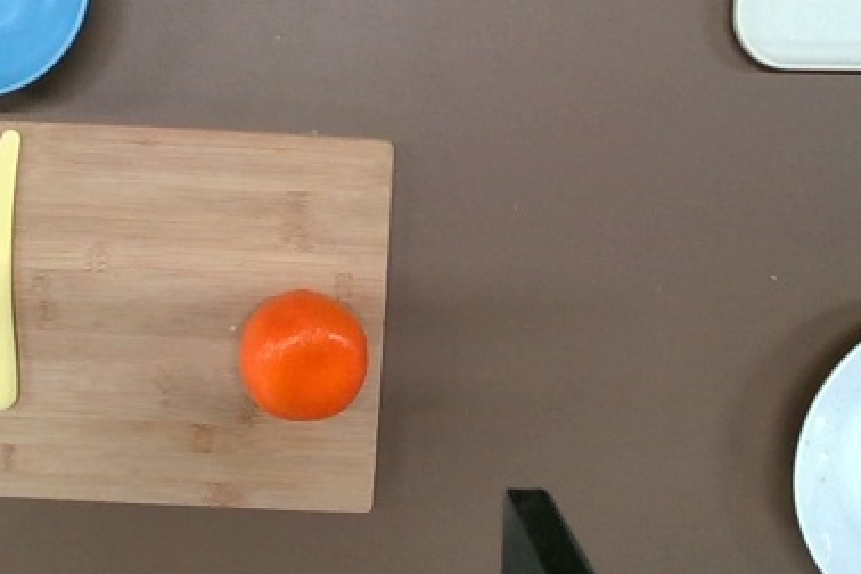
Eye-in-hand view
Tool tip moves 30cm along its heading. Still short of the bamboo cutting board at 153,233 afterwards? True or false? True
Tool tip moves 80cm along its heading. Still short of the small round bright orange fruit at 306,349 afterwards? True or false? False
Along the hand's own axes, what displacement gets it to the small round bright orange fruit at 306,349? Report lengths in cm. The gripper should go 1.3cm right, 6.1cm down and 31.9cm forward.
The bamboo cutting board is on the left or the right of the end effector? Left, as far as I can tell.
